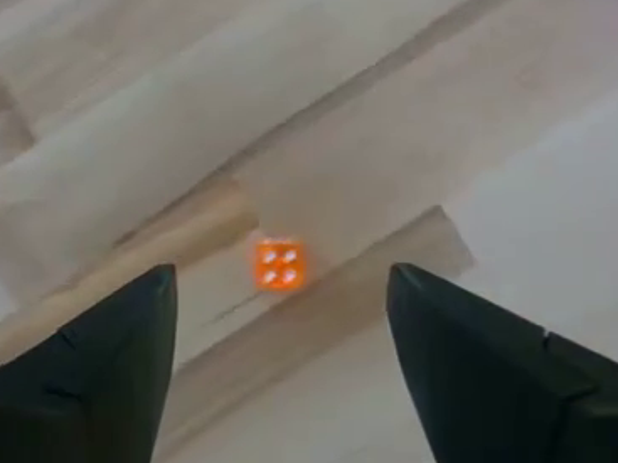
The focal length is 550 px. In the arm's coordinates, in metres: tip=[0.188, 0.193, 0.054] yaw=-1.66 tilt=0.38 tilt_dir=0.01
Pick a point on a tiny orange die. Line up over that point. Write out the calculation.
Tiny orange die: at (280, 266)
Going straight down, the gripper lands at: (278, 256)
Gap right in the picture ≈ 0.000 m
Gap up in the picture ≈ -0.003 m
Picture right, in the arm's axes = (cos(yaw), sin(yaw)) = (cos(-1.66), sin(-1.66)) = (-0.089, -0.996)
Picture up, in the arm's axes = (-sin(yaw), cos(yaw)) = (0.996, -0.089)
Move = gap right · picture right + gap up · picture up = 0.000 · (-0.089, -0.996) + (-0.003) · (0.996, -0.089) = (-0.003, 0.000) m
Goal = tip + move = (0.188, 0.193) + (-0.003, 0.000) = (0.185, 0.193) m
Length of the move = √((-0.003)² + 0.000²) = 0.003 m
Lined up before the move (within 0.02 m)? 0.003 < 0.02, so yes
